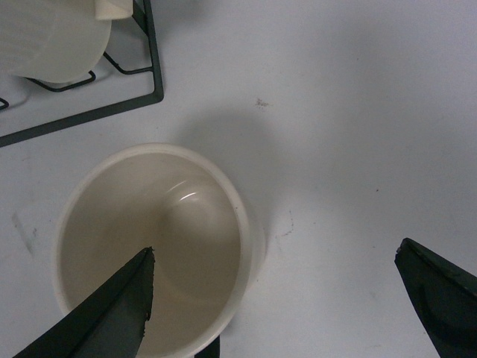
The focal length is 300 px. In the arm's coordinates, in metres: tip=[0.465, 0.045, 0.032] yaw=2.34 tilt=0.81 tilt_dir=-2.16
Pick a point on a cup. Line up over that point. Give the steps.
Cup: pixel (156, 195)
Going straight down, the gripper lands at: (282, 255)
Error right in the image ≈ -0.088 m
Error up in the image ≈ 0.040 m
Image right, in the arm's axes = (cos(yaw), sin(yaw)) = (cos(2.34), sin(2.34)) = (-0.696, 0.718)
Image up, in the arm's axes = (-sin(yaw), cos(yaw)) = (-0.718, -0.696)
Move = error right * image right + error up * image up = -0.088 * (-0.696, 0.718) + 0.040 * (-0.718, -0.696) = (0.033, -0.091) m
Target = tip + move = (0.465, 0.045) + (0.033, -0.091) = (0.498, -0.046) m
Distance to move = sqrt(0.033^2 + (-0.091)^2) = 0.097 m
Lined up already (within 0.02 m)? 0.097 >= 0.02, so no
